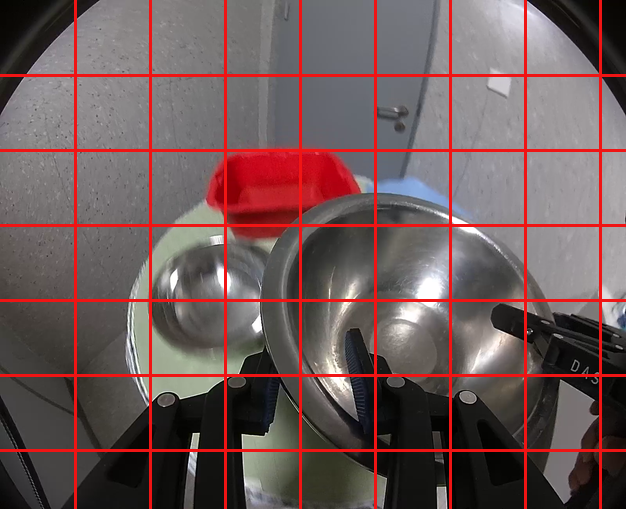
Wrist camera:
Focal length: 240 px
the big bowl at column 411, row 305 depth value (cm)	19.8
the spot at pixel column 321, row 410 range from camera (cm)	7.7
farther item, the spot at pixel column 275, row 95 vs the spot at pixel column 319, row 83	spot at pixel column 275, row 95
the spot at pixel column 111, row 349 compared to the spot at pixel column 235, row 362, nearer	spot at pixel column 235, row 362
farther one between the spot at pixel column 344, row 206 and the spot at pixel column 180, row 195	spot at pixel column 180, row 195
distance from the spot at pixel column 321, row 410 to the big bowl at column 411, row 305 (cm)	14.9
